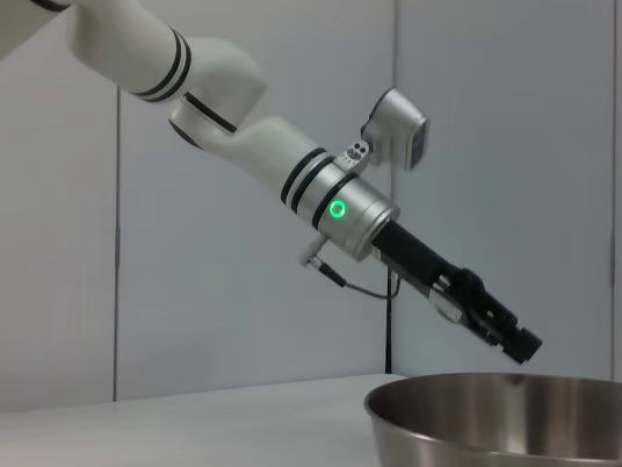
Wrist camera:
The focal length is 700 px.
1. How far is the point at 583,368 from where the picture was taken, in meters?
0.756
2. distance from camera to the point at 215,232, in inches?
36.2
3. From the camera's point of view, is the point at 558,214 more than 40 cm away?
Yes
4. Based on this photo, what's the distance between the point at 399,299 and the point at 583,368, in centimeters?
33.6
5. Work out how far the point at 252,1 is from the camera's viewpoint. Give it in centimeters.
94.0
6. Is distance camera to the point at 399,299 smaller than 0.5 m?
No
